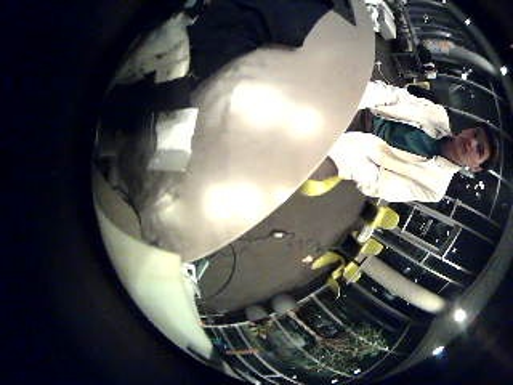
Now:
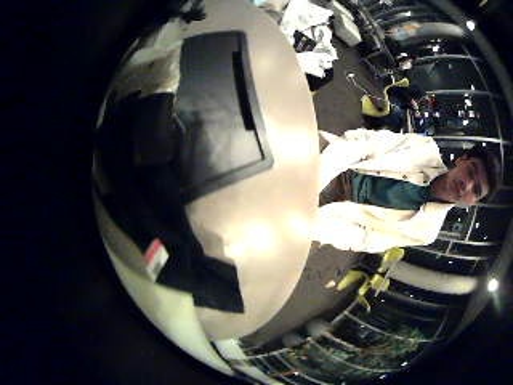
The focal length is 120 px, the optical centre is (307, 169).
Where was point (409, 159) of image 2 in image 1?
[426, 114]
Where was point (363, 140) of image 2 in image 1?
[389, 90]
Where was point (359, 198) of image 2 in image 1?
[378, 137]
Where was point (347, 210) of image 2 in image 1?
[367, 142]
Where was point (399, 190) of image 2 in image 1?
[415, 137]
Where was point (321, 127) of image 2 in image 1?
hidden
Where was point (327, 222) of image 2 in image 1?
[348, 144]
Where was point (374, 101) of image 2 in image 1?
hidden
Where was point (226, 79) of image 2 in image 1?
out of view
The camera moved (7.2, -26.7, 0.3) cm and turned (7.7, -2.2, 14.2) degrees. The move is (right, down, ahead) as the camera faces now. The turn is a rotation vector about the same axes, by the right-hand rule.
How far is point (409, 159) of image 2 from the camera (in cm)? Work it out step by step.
Match in image 1: (426, 114)
Lens distortion: too large to triangulate
Depth by eye: about 34.8 cm
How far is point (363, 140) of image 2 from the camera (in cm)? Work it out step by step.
Match in image 1: (389, 90)
Lens distortion: too large to triangulate
Depth by eye: about 43.3 cm
